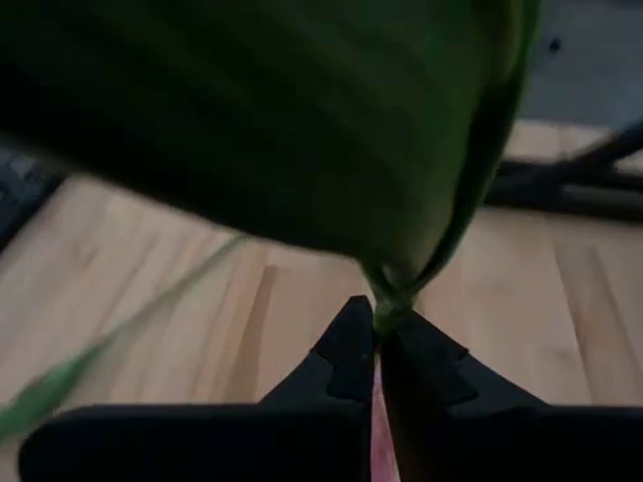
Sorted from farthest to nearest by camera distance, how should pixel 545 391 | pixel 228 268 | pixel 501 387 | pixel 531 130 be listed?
pixel 531 130 → pixel 228 268 → pixel 545 391 → pixel 501 387

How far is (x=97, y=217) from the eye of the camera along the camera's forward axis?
0.441 meters

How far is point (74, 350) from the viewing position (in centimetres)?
34.3

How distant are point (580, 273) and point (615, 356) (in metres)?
0.084

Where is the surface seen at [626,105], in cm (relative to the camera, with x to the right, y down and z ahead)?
(148.6, -66.3, 203.0)

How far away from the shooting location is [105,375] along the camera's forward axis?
0.329 meters

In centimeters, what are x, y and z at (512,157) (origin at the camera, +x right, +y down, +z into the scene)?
(21.1, -9.3, 47.0)

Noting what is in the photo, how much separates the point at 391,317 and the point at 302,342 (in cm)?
26.4

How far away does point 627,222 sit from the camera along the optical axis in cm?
43.3

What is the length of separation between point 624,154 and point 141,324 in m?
0.450

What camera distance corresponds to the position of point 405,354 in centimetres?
7.8

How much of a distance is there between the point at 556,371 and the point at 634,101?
2347mm

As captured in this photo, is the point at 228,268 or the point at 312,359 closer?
the point at 312,359

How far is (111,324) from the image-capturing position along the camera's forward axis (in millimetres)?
358

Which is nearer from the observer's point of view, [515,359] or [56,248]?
[515,359]

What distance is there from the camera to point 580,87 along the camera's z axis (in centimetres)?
214.4

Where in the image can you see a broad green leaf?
(314, 122)

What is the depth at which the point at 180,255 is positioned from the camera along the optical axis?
1.338ft
